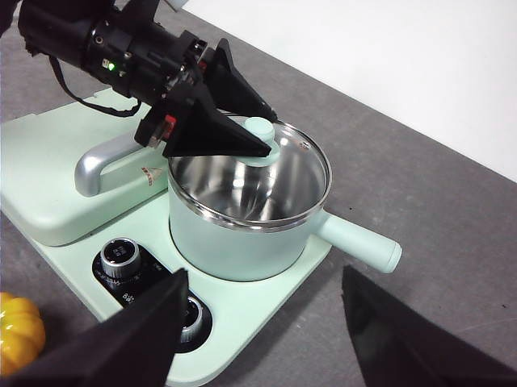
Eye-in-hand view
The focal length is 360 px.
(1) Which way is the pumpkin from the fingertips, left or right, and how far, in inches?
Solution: left: 8
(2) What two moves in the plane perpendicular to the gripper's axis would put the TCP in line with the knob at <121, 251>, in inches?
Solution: left: 5, down: 4
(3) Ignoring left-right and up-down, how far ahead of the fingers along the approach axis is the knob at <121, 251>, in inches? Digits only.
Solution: 7
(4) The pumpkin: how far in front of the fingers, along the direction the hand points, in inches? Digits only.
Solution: 5
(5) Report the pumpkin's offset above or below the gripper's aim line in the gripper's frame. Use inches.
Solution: down: 6
